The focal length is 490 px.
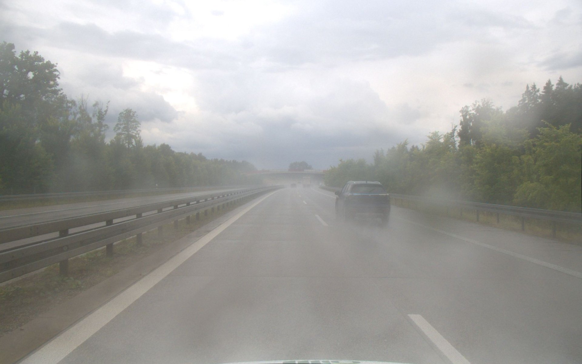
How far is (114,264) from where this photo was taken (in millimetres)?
8962

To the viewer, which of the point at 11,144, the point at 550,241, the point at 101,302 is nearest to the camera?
the point at 101,302

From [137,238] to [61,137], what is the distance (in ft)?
103

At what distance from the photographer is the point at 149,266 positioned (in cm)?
833

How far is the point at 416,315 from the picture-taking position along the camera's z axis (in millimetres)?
5662

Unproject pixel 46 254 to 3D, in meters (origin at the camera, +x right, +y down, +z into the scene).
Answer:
(-3.46, 1.00, 6.80)

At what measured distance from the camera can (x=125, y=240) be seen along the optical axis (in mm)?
13458

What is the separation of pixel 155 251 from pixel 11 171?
95.3 feet

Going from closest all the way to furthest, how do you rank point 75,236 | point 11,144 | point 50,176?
1. point 75,236
2. point 11,144
3. point 50,176

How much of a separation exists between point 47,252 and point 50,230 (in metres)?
0.28

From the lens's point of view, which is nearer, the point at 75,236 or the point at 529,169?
the point at 75,236

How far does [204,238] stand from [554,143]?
15.1 meters

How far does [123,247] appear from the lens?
1183 centimetres

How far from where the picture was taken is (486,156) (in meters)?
27.9

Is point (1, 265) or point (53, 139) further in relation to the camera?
point (53, 139)

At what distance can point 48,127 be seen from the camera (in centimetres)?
4057

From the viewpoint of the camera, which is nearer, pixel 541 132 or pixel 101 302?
pixel 101 302

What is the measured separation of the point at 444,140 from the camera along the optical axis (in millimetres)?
36248

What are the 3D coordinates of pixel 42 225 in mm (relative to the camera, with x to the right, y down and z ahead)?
(-3430, 594, 6632)

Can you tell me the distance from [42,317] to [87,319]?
0.62m

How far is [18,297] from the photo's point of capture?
6.59 metres

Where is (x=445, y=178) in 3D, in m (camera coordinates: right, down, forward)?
(10.70, -0.01, 35.03)

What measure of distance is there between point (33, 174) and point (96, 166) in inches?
526
